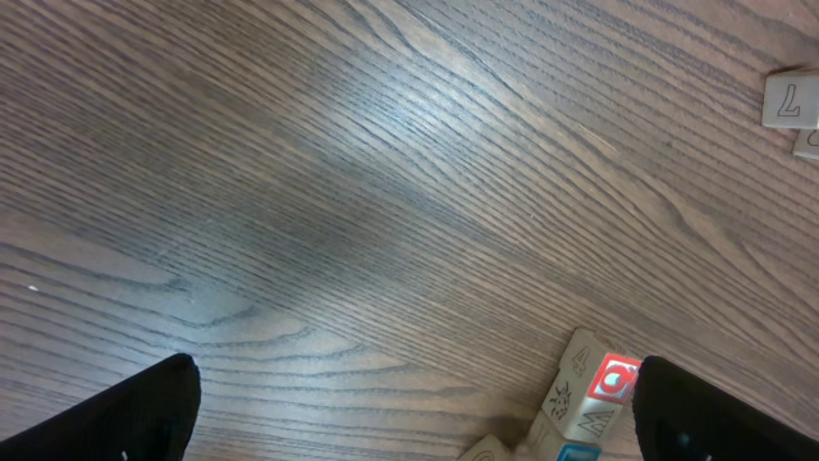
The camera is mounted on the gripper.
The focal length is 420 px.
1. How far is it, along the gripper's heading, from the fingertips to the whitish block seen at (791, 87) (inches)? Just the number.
6.7
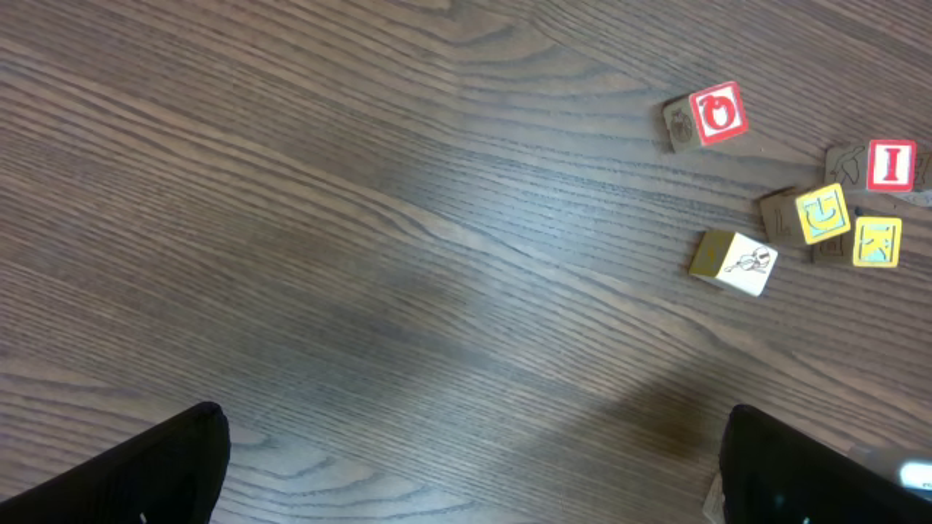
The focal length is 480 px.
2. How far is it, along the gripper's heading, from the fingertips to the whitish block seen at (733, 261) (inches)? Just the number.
6.9
